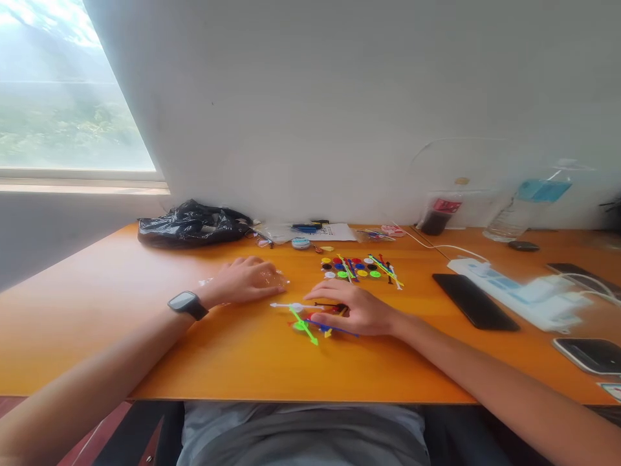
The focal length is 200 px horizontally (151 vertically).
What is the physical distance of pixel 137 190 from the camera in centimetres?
71.4

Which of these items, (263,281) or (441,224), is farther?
(441,224)

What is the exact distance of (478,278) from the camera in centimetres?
48.6

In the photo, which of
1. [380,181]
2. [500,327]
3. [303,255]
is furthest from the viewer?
[380,181]

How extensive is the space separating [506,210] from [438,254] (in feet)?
1.08

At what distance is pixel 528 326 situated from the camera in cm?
39.2

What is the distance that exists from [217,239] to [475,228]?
88.1cm

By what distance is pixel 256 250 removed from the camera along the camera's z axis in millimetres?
570

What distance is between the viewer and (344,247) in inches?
23.83

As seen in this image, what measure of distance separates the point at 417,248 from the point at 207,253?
604mm

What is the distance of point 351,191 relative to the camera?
682mm

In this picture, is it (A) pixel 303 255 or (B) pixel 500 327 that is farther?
(A) pixel 303 255

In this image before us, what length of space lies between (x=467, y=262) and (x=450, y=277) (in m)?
0.09

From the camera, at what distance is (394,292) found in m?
0.45

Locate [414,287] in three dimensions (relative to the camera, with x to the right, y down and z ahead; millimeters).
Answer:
(226, 159, 467)

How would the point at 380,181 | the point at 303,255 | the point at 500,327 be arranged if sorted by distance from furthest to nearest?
the point at 380,181, the point at 303,255, the point at 500,327

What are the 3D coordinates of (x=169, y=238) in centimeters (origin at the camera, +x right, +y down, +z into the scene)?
(-38.9, 2.1, 53.6)

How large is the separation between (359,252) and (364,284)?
0.472ft

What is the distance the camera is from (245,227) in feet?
2.06

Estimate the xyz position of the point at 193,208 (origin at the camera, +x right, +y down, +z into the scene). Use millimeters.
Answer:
(-377, -104, 632)

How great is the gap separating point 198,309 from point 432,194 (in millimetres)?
762

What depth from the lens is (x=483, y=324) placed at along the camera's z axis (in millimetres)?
386

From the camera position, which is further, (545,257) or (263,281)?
(545,257)
